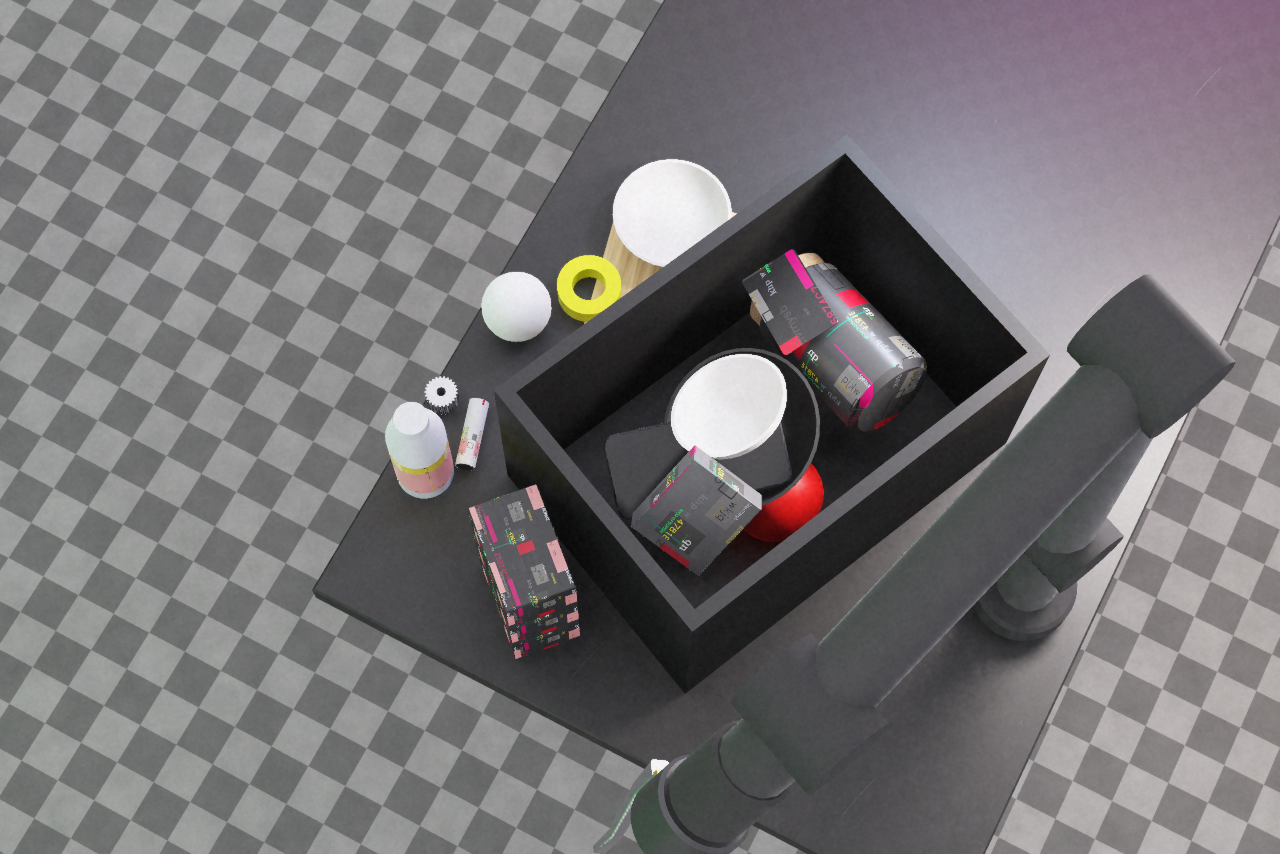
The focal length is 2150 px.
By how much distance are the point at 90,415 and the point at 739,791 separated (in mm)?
1723

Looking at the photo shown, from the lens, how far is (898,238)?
1.855 metres

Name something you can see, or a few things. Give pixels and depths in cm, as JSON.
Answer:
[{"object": "box", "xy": [526, 571], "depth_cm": 176.6}, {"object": "card", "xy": [789, 302], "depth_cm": 185.0}]

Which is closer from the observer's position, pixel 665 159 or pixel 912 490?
pixel 912 490

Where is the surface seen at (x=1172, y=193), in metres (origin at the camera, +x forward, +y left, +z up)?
(2.070, -0.514, 0.225)

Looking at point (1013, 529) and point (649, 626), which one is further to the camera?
point (649, 626)

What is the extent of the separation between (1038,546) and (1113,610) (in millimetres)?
1131

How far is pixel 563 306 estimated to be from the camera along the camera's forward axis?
6.612ft

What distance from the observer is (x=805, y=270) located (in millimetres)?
1856

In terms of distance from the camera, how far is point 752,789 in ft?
4.560

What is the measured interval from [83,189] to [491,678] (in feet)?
4.587

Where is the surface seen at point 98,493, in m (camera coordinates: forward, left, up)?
(2.857, 0.721, -0.089)

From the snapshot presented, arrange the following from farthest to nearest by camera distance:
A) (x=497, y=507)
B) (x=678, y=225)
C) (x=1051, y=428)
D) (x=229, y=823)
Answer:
(x=229, y=823)
(x=678, y=225)
(x=497, y=507)
(x=1051, y=428)

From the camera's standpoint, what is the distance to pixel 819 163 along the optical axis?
72.16 inches

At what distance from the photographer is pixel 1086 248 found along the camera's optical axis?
6.724 ft

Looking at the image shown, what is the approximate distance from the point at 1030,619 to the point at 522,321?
1.735 feet

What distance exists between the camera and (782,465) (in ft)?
6.031

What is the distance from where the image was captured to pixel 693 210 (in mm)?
2056
